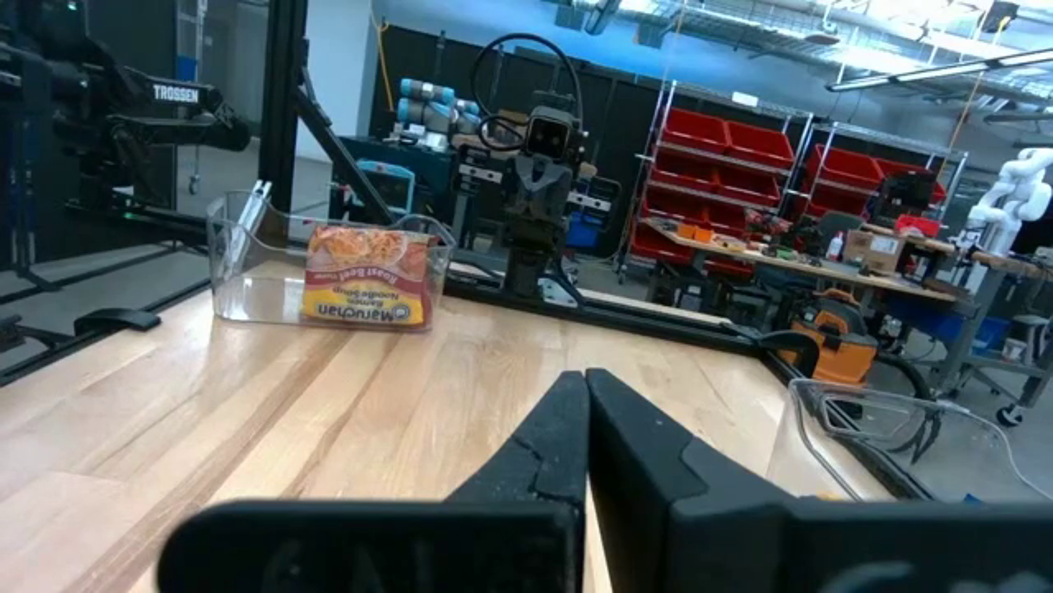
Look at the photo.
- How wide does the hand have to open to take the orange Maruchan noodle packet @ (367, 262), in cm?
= 12.0
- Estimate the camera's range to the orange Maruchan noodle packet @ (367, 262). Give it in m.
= 0.547
